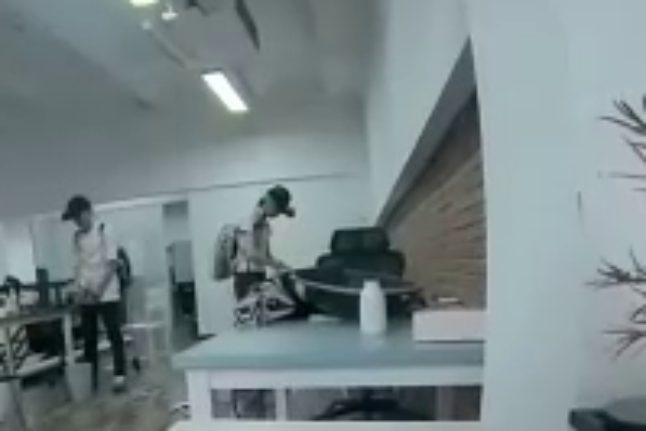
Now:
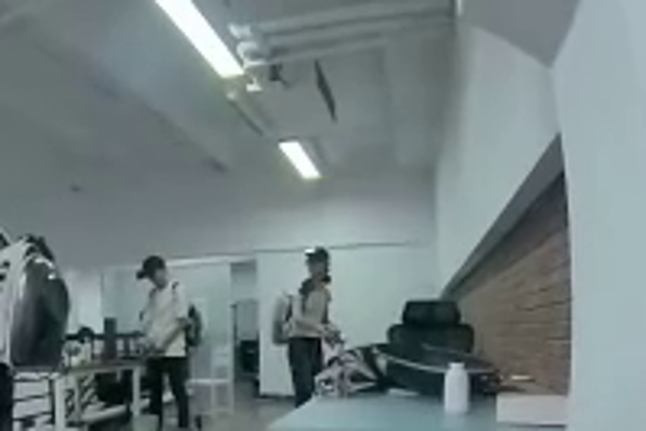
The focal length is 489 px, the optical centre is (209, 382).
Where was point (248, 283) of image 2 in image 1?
[181, 224]
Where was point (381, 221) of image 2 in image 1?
[314, 154]
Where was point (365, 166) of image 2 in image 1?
[293, 97]
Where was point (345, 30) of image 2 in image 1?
out of view
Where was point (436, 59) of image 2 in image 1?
out of view
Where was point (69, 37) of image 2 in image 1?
out of view
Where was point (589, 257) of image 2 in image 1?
[500, 151]
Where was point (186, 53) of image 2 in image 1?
out of view
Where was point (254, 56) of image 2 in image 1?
out of view
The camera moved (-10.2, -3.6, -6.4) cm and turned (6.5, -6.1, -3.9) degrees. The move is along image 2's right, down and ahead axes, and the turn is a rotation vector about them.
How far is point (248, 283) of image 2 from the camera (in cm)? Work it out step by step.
Same point in image 1: (181, 224)
Lens distortion: small
Without the rotation = (181, 224) rotated by (-6.5, 6.1, 3.9) degrees = (242, 284)
Parallax in x = 242 - 248 = -6 px, too small to triangulate
Depth ≈ 465.9 cm
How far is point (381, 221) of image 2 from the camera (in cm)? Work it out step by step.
Same point in image 1: (314, 154)
Lens distortion: too large to triangulate
Depth ≈ 437.2 cm
